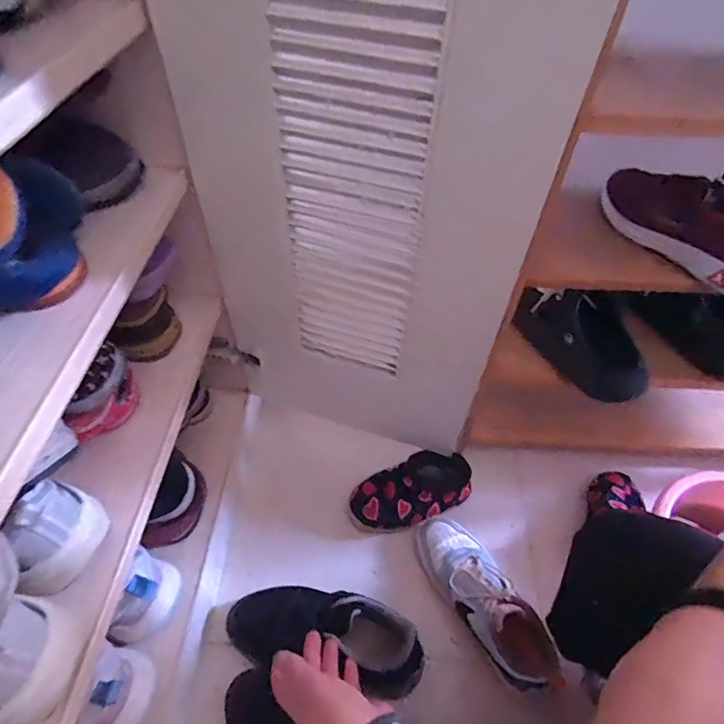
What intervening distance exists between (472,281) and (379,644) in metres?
0.466

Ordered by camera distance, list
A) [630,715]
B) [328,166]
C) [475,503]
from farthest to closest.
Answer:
1. [475,503]
2. [328,166]
3. [630,715]

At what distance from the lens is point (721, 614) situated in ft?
0.803

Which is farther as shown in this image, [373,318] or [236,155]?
[373,318]

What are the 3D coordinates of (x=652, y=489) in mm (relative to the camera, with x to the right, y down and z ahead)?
(516, 226, 832)

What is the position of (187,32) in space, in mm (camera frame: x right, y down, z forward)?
(-150, -283, 404)

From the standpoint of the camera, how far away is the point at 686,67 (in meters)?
0.512

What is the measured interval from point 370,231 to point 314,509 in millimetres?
544

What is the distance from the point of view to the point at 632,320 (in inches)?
26.30

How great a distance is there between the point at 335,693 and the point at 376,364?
1.257 feet

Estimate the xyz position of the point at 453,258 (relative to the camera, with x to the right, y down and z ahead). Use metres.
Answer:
(0.096, -0.109, 0.492)

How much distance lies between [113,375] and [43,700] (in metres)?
0.254

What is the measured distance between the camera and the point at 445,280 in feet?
1.683

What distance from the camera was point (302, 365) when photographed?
2.300 feet

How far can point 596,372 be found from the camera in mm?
662

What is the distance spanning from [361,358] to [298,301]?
0.119 meters

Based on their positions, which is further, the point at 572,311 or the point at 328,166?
the point at 572,311

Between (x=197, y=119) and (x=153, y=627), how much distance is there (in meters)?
0.580

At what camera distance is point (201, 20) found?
39.3 cm

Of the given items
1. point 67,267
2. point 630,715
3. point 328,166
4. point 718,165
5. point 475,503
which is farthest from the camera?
point 475,503

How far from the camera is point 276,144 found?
457 millimetres

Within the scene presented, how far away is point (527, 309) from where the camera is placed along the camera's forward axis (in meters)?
0.681

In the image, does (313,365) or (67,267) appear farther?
(313,365)
